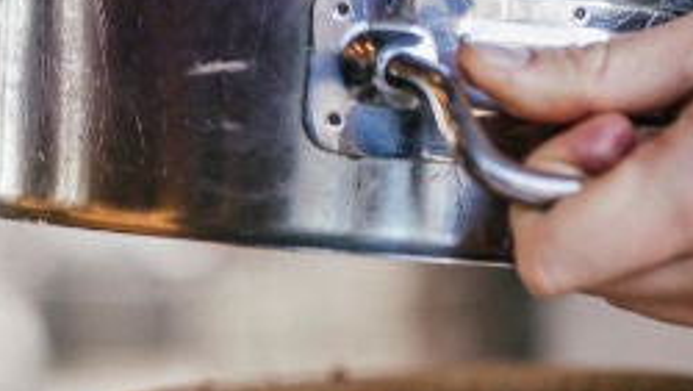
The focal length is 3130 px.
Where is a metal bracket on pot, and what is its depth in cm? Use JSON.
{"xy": [422, 81], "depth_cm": 71.5}
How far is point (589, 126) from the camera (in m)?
0.706
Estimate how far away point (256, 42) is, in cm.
72.4
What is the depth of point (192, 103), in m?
0.729
